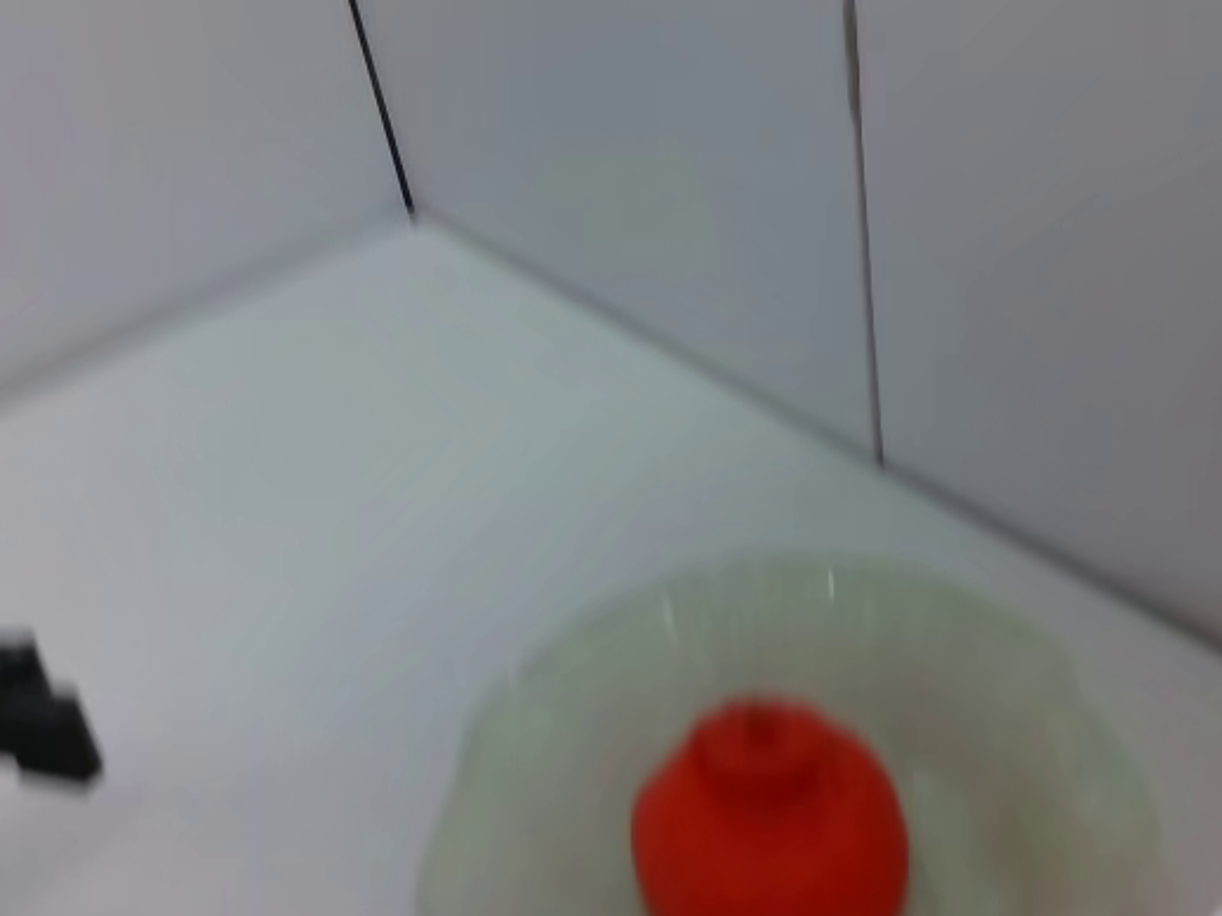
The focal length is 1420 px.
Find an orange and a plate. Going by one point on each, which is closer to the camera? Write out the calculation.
Orange: at (766, 827), depth ≈ 42.8 cm
Plate: at (542, 719), depth ≈ 48.6 cm
Compare the depths: 42.8 < 48.6
Closer: orange
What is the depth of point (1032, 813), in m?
0.46
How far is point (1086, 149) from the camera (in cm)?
46.7
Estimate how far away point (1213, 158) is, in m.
0.43
